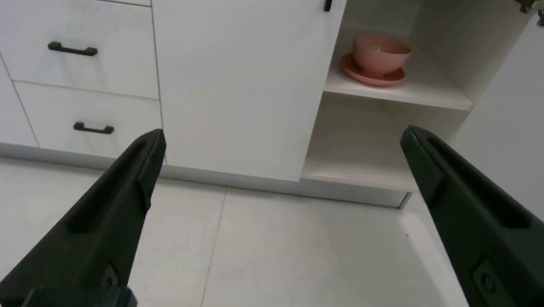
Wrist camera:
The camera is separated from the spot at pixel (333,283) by 0.79 meters.
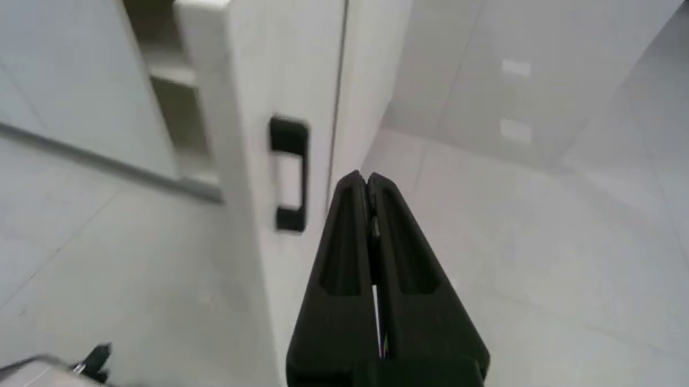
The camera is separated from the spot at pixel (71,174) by 1.03 meters.
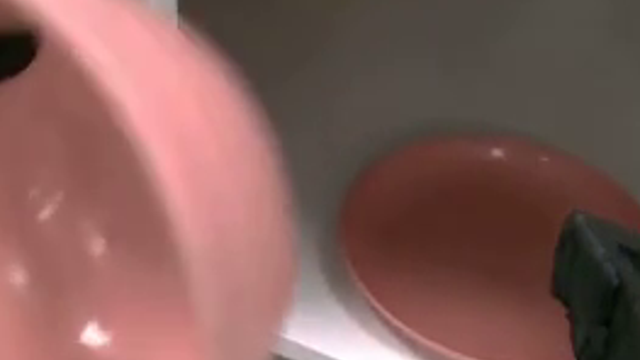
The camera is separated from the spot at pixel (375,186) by 0.44 meters.
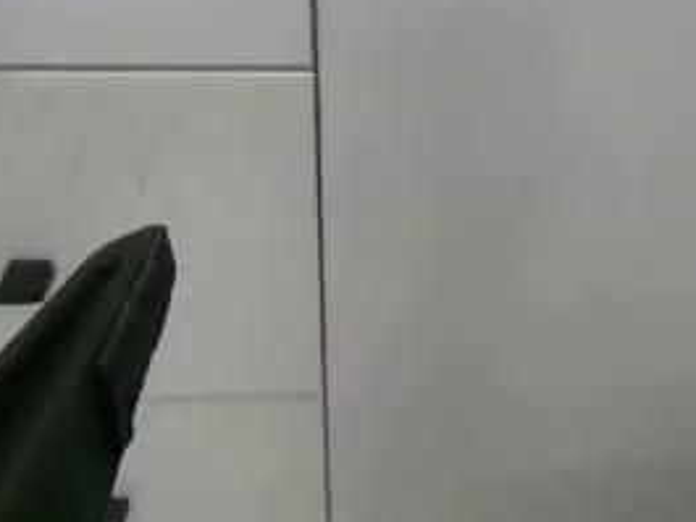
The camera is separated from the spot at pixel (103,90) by 0.37 meters.
